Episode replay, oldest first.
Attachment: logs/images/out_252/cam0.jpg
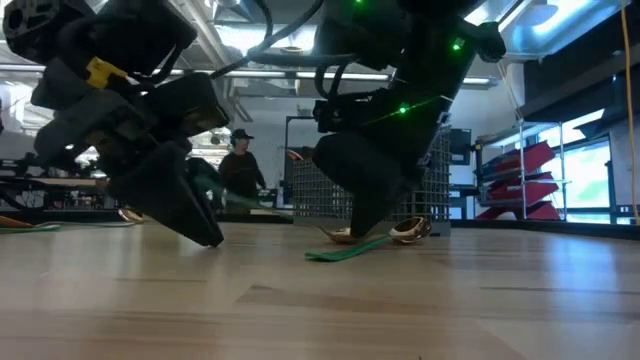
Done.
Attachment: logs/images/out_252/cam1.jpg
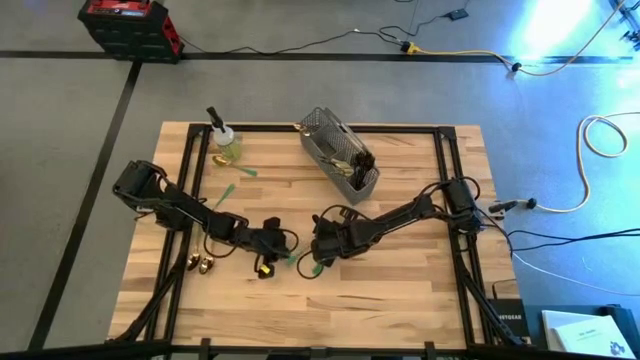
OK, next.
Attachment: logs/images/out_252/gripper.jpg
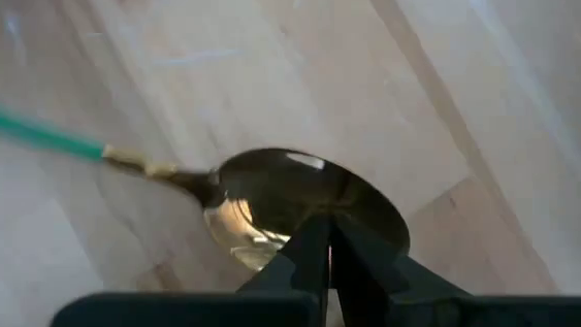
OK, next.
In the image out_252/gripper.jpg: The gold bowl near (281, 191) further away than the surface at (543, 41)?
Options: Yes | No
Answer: No
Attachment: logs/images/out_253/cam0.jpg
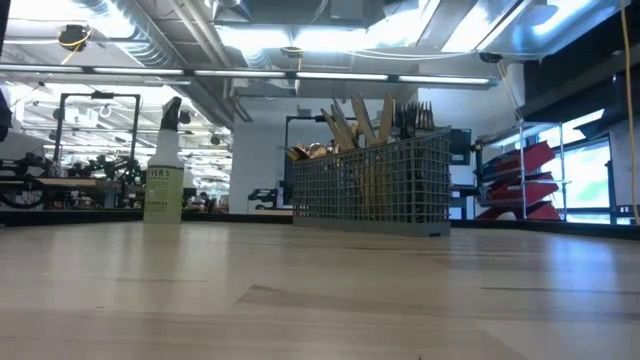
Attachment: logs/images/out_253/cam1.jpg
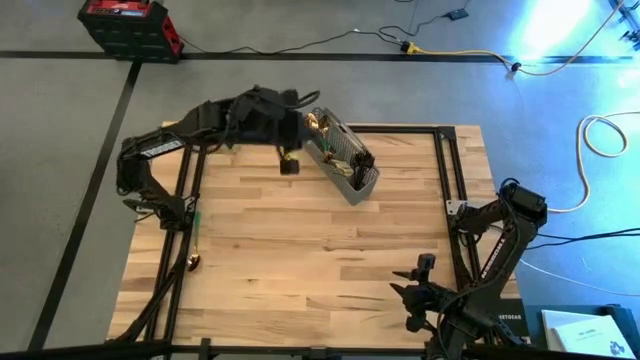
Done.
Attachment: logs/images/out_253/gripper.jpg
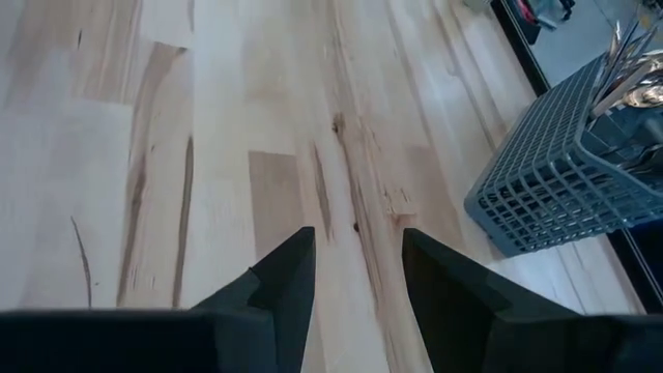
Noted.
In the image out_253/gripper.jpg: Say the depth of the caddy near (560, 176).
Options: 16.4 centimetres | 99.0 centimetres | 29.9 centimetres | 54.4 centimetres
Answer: 29.9 centimetres
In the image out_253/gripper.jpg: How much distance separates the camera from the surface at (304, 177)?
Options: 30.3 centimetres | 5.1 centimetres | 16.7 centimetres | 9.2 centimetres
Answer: 30.3 centimetres
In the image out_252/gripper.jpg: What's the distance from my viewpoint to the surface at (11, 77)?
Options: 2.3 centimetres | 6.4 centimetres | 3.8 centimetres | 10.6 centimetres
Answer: 10.6 centimetres
